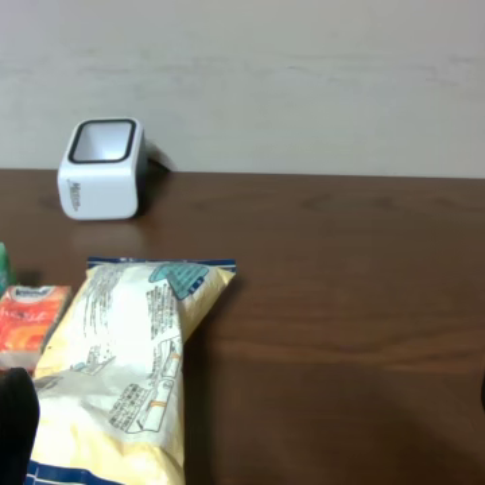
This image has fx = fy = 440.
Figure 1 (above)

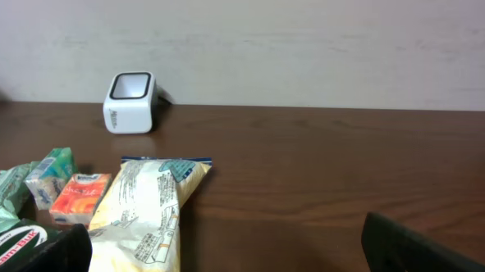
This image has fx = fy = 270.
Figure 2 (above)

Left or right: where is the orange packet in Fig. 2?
left
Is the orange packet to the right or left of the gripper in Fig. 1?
left
